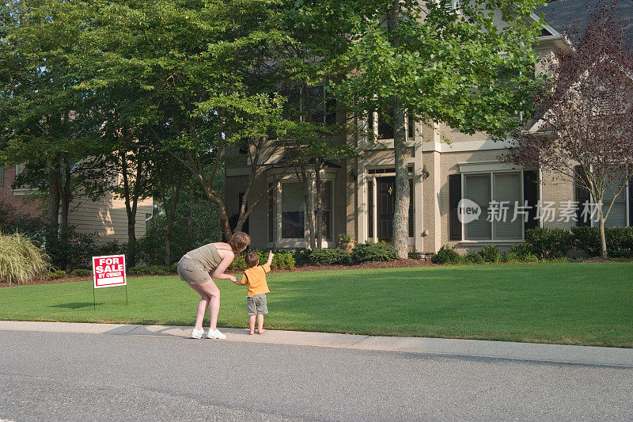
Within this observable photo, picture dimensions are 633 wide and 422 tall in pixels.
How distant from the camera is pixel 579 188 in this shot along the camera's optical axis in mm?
19562

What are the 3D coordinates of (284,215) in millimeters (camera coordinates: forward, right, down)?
(23656, -1247, 185)

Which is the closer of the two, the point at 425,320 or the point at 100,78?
the point at 425,320

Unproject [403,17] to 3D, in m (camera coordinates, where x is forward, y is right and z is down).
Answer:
(20.06, 2.89, -6.40)

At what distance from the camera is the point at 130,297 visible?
47.4 feet

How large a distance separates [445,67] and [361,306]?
8736 millimetres

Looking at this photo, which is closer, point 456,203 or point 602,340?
point 602,340

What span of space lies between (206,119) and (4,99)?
7.86 m

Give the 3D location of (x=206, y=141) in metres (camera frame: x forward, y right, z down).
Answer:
(20.12, -3.65, -2.31)

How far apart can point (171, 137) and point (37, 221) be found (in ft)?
25.6

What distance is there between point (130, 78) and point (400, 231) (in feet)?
31.5

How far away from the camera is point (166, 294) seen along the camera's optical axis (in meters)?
14.5

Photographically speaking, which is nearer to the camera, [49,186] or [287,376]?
[287,376]

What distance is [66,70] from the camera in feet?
74.2

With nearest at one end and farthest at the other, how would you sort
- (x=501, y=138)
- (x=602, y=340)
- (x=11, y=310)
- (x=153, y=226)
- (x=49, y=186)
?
(x=602, y=340)
(x=11, y=310)
(x=501, y=138)
(x=49, y=186)
(x=153, y=226)

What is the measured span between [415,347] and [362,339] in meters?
0.91

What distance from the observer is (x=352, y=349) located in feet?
25.6

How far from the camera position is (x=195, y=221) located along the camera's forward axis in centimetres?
3694

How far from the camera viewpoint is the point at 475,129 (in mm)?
18703

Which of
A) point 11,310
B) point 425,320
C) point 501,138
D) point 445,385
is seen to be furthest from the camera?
point 501,138

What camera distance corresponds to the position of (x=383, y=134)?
2219 cm

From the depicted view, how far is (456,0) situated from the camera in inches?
854

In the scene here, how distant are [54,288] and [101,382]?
1288 cm
